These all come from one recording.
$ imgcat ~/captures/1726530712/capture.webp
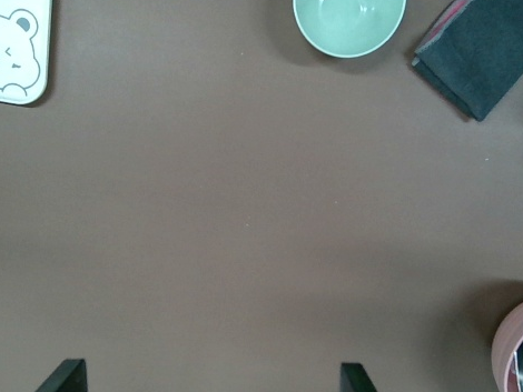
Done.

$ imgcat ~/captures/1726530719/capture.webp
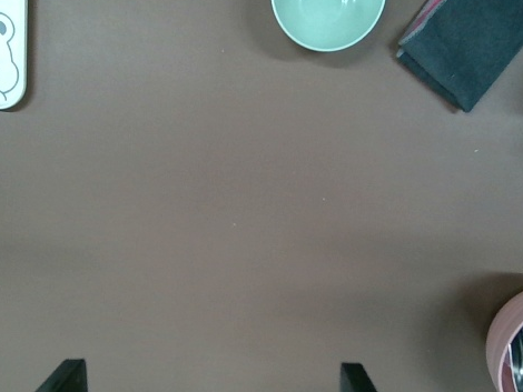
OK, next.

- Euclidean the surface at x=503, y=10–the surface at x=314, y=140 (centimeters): 24.9
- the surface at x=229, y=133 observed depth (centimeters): 52.7
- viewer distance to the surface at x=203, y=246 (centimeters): 55.1
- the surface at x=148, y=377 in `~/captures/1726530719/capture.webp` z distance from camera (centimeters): 58.1
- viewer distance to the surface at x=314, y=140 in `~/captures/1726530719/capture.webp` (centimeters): 53.0
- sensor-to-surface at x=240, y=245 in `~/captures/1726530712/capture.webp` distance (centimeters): 55.9
